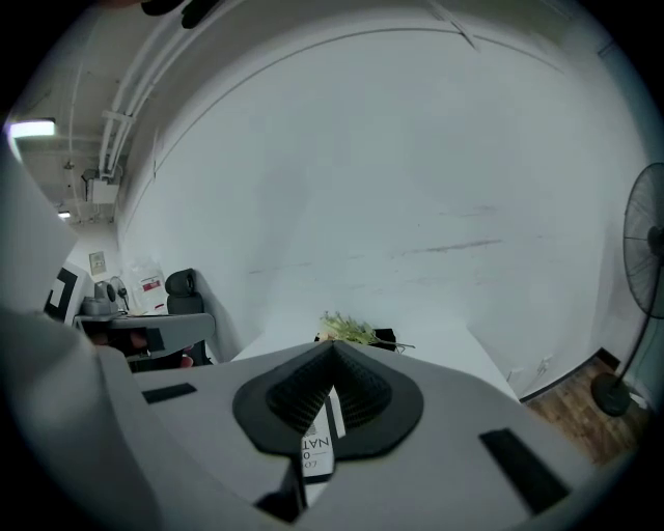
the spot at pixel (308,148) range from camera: 52cm.
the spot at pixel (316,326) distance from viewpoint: 64cm.
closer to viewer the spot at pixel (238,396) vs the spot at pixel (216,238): The spot at pixel (238,396).
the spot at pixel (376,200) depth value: 49cm.
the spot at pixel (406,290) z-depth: 52cm.
